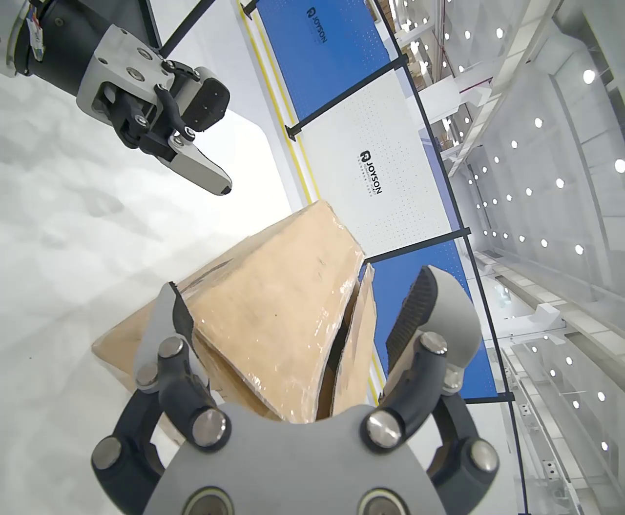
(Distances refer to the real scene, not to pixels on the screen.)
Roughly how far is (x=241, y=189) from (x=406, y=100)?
81.23 inches

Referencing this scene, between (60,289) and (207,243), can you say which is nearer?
(60,289)

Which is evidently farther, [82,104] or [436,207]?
[436,207]

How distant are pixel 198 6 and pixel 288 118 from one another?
6.029 feet

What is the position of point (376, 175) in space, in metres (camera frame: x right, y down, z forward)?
(0.627, -0.737, 2.123)

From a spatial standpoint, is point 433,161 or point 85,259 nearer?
point 85,259

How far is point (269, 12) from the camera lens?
85.91 inches

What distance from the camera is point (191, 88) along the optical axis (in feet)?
0.716

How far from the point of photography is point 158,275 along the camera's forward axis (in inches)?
11.56

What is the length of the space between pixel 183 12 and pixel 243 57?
22.90 inches

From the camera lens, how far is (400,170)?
2.032 m

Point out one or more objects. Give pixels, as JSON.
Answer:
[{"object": "box", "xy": [279, 313]}]

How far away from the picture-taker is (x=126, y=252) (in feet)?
0.887

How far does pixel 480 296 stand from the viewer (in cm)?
194.6

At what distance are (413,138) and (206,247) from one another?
2.129 meters

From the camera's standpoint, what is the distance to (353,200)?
2.262 meters

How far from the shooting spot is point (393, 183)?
207.5 cm

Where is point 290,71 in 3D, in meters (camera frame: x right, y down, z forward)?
(-0.154, -1.802, 2.214)
